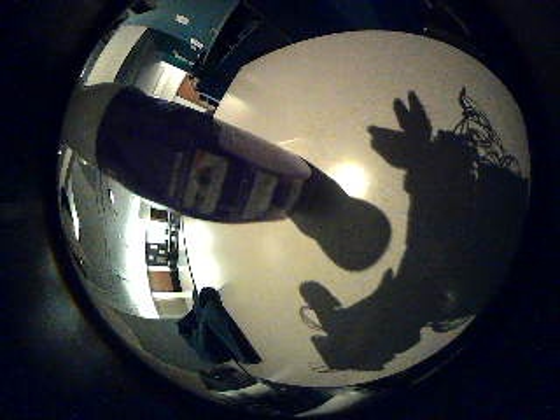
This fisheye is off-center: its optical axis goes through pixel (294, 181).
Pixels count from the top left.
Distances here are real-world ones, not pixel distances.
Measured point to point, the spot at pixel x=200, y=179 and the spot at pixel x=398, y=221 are 10.4cm apart.
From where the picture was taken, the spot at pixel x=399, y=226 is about 6.6cm away.
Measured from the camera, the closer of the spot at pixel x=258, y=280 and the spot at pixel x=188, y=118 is the spot at pixel x=188, y=118.
